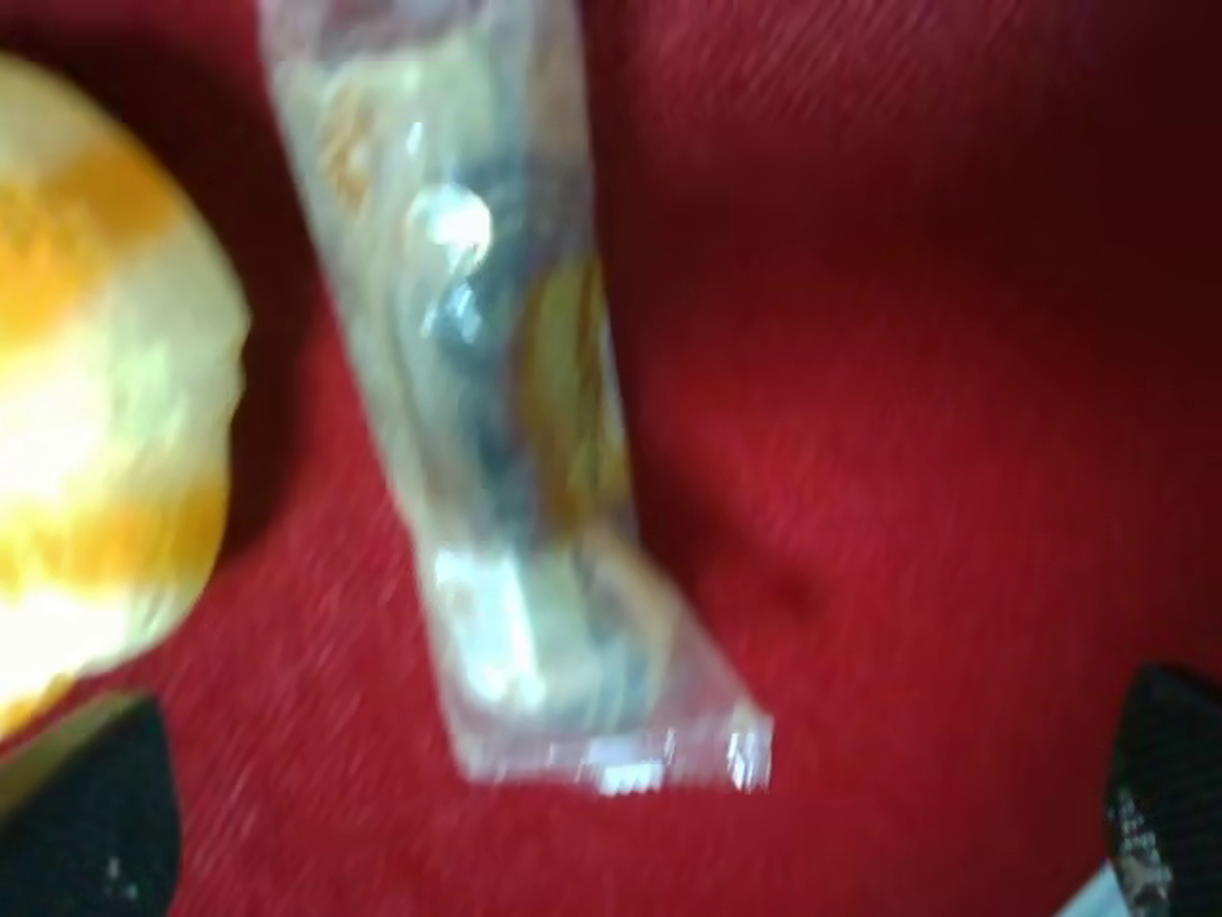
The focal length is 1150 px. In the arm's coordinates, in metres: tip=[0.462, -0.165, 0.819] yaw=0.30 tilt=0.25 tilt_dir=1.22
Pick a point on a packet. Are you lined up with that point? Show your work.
Packet: pixel (94, 438)
Where the gripper would land: (595, 610)
Gap right in the picture ≈ -0.065 m
Gap up in the picture ≈ 0.027 m
Picture right, in the arm's axes = (cos(yaw), sin(yaw)) = (cos(0.30), sin(0.30)) = (0.955, 0.296)
Picture up, in the arm's axes = (-sin(yaw), cos(yaw)) = (-0.296, 0.955)
Move = gap right × picture right + gap up × picture up = -0.065 × (0.955, 0.296) + 0.027 × (-0.296, 0.955) = (-0.070, 0.007) m
Target = tip + move = (0.462, -0.165) + (-0.070, 0.007) = (0.392, -0.158) m
Distance to move = √((-0.070)² + 0.007²) = 0.070 m
Lined up (within 0.02 m)? 0.070 ≥ 0.02, so no
